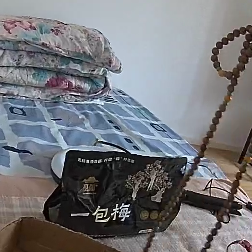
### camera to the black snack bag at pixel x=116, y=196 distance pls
The image puts the black snack bag at pixel x=116, y=196 at a depth of 1.5 feet.

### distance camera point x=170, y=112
In camera coordinates, point x=170, y=112 has a depth of 6.9 feet.

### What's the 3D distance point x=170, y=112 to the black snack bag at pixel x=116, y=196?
The direct distance between point x=170, y=112 and the black snack bag at pixel x=116, y=196 works out to 5.5 feet.

